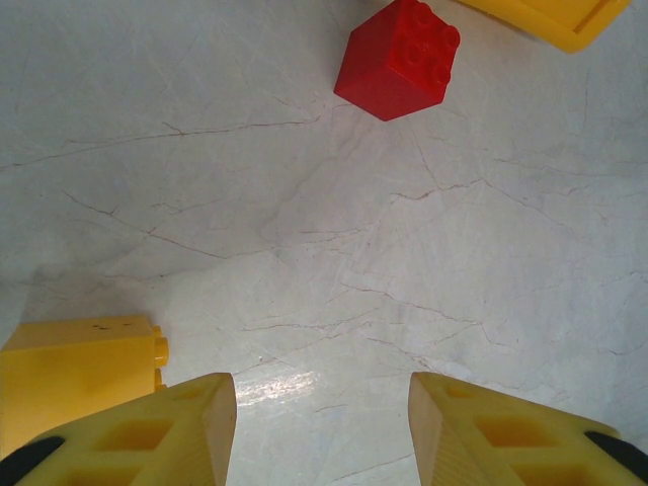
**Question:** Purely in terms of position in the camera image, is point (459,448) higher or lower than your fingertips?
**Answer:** Lower.

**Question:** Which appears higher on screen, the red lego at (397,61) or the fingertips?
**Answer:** The red lego at (397,61).

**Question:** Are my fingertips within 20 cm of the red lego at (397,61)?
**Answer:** Yes.

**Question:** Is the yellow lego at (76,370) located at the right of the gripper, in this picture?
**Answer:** No.

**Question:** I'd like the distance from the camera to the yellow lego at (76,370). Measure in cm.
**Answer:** Roughly 11.1 cm.

